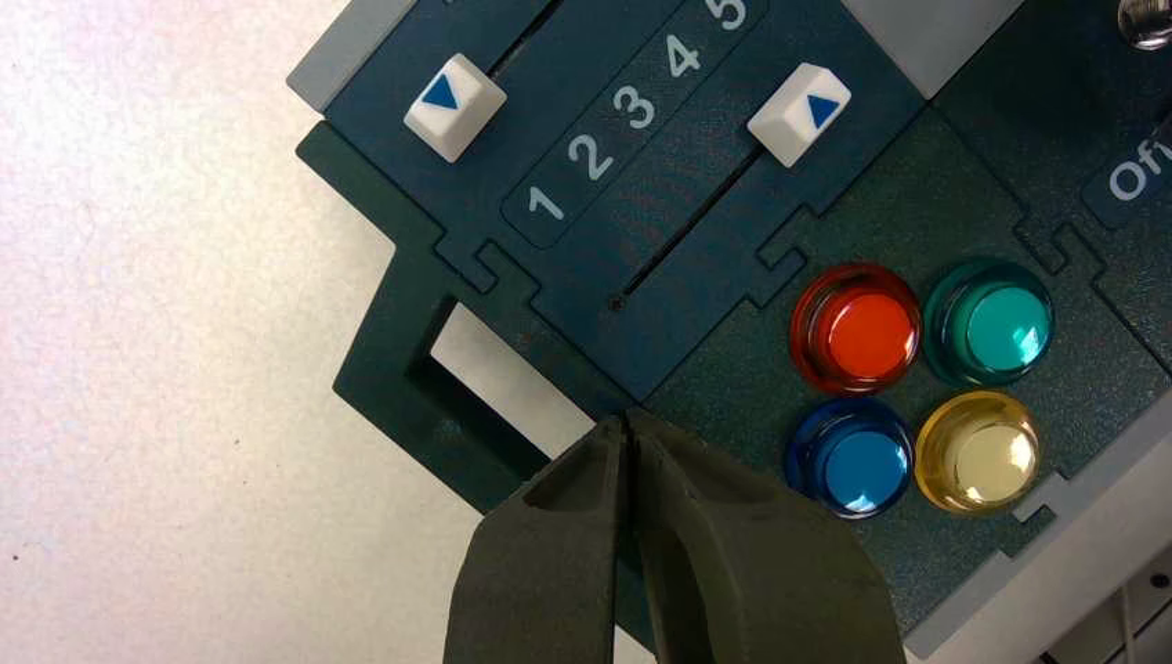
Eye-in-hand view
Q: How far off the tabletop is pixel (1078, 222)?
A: 3.5 inches
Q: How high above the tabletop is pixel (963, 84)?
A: 3.5 inches
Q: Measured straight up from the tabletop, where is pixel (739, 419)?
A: 3.5 inches
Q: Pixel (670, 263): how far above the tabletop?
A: 3.5 inches
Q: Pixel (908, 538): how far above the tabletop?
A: 3.5 inches
